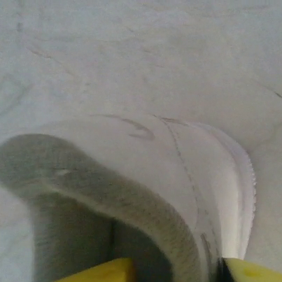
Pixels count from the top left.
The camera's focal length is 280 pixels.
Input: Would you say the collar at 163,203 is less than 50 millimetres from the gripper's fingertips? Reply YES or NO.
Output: YES.
